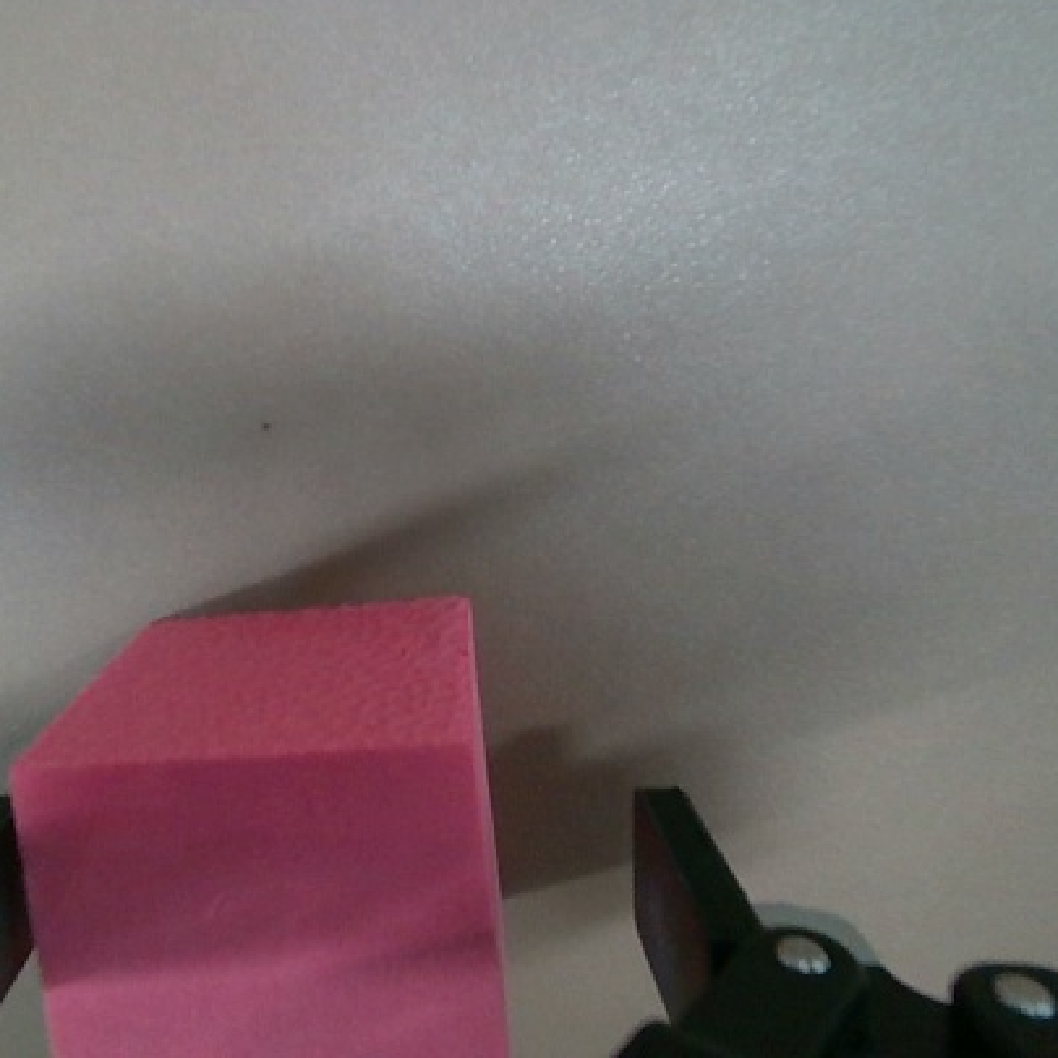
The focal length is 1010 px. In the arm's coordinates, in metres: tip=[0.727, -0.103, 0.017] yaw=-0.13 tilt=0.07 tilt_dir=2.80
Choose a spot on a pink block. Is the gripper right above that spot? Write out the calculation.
Pink block: pixel (262, 837)
Going straight down, the gripper lands at: (339, 803)
Gap right in the image ≈ -0.004 m
Gap up in the image ≈ 0.015 m, after correcting for the viewing angle (in raw pixels, the point is below the landing spot)
Image right, in the arm's axes = (cos(yaw), sin(yaw)) = (cos(-0.13), sin(-0.13)) = (0.992, -0.130)
Image up, in the arm's axes = (-sin(yaw), cos(yaw)) = (0.130, 0.992)
Move = gap right × image right + gap up × image up = -0.004 × (0.992, -0.130) + 0.015 × (0.130, 0.992) = (-0.002, 0.015) m
Goal = tip + move = (0.727, -0.103) + (-0.002, 0.015) = (0.725, -0.088) m
Length of the move = √((-0.002)² + 0.015²) = 0.015 m
Lined up (within 0.02 m)? 0.015 < 0.02, so yes
